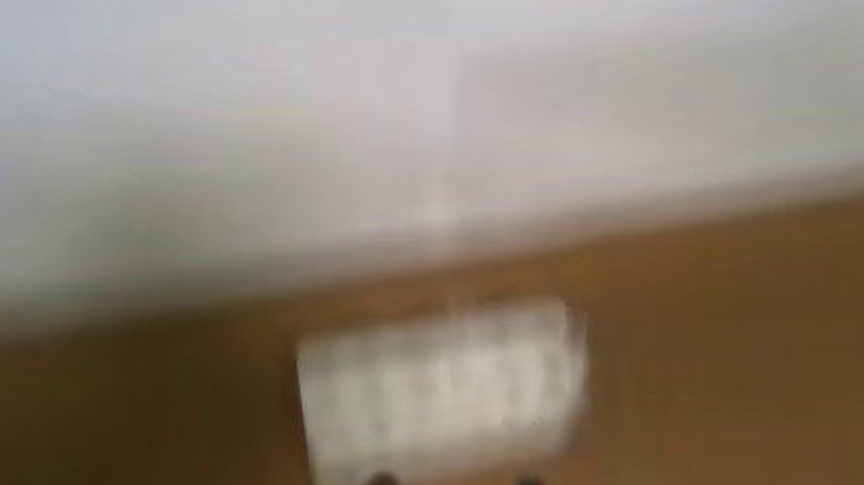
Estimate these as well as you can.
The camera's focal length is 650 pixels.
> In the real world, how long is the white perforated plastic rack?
Approximately 18.3 cm.
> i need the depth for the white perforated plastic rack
Approximately 41.1 cm.
